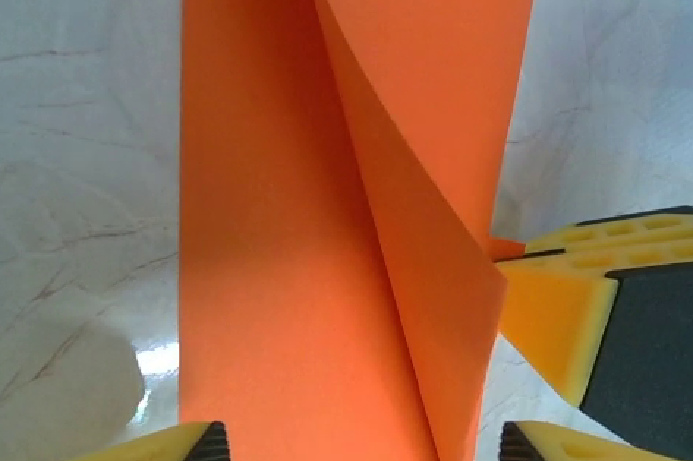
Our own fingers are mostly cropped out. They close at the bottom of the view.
- the orange sheet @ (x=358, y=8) distance from fingertips: 79 mm.
